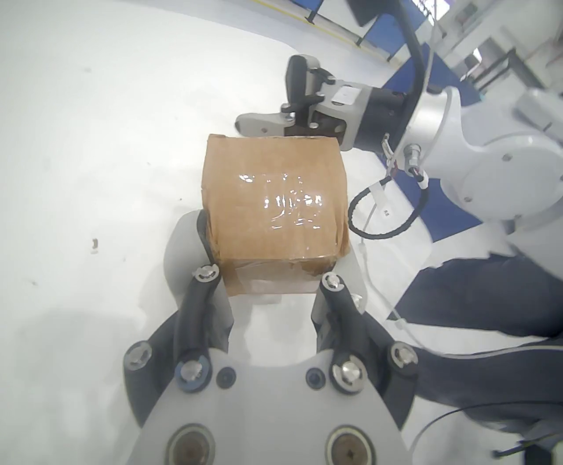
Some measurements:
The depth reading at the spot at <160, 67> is 268mm.
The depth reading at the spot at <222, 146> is 114mm.
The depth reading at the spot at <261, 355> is 178mm.
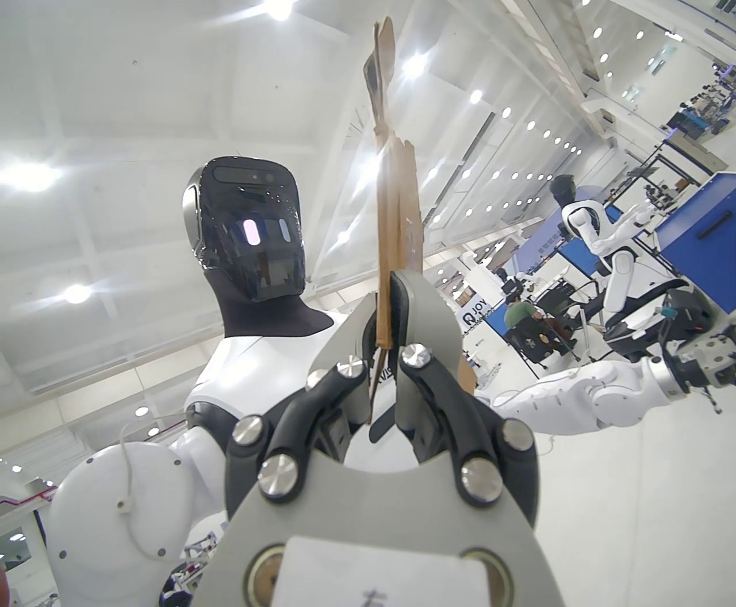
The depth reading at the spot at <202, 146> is 3713mm.
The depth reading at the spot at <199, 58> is 2967mm.
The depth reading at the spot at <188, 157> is 3724mm.
